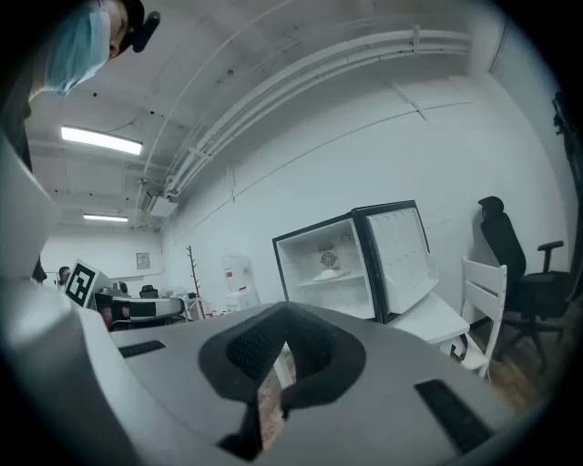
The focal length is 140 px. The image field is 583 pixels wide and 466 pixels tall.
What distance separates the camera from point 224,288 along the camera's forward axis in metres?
1.85

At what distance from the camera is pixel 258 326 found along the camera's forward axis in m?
0.07

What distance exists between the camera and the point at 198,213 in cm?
238.1

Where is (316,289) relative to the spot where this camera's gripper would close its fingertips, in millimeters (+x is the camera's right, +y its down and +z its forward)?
(177, 279, 669)

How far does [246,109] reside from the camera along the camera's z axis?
1.22m

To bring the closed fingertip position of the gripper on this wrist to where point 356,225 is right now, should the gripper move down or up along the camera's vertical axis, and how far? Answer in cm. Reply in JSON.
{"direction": "up", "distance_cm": 8.6}

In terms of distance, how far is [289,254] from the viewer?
746 mm

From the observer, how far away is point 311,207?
127.8 centimetres

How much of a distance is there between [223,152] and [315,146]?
1732 mm

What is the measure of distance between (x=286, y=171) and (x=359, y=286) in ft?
4.32

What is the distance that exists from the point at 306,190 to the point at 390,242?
3.246ft

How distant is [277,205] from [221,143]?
1.19 meters

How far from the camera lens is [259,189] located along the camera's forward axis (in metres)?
1.63

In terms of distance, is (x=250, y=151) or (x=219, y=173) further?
(x=219, y=173)

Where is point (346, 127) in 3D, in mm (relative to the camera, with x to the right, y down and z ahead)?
(594, -1079, 1130)

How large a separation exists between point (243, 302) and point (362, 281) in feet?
4.20

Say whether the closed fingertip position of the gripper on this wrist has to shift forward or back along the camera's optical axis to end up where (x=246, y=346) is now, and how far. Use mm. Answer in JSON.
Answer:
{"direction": "back", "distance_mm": 45}

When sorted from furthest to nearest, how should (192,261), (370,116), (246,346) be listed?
(192,261)
(370,116)
(246,346)

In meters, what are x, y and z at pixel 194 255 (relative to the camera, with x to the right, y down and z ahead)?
(-1.836, 0.417, 2.395)

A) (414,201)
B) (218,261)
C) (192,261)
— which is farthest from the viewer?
(192,261)

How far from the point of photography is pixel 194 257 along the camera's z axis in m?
2.39

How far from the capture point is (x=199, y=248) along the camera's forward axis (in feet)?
7.54

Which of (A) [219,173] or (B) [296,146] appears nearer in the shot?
(B) [296,146]

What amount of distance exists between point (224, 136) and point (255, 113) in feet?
1.62

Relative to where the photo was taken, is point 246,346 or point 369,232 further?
point 369,232

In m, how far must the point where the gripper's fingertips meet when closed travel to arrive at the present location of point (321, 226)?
0.50

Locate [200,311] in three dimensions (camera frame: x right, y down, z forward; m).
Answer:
(-1.598, 1.428, 2.088)
